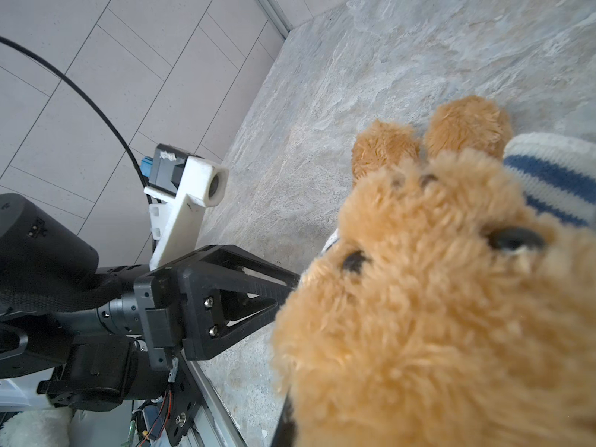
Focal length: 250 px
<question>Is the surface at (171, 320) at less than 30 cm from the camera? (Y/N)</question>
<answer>Y</answer>
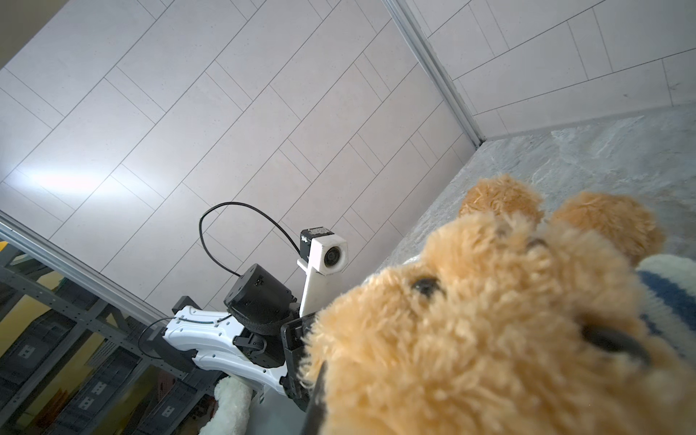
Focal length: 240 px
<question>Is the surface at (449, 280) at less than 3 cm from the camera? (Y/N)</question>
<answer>N</answer>
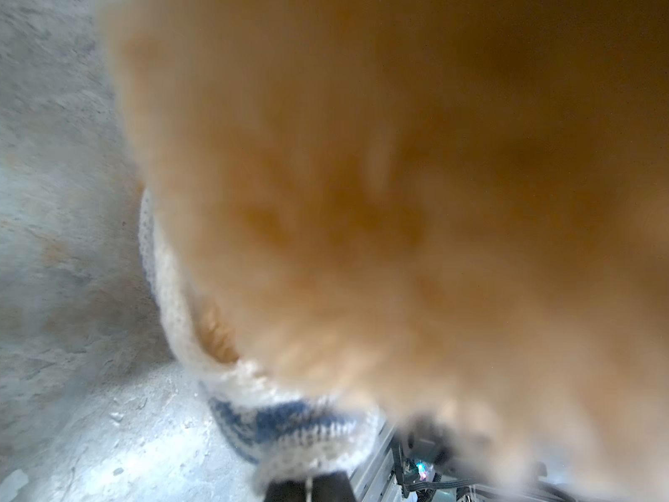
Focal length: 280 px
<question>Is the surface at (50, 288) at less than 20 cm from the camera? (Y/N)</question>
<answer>Y</answer>
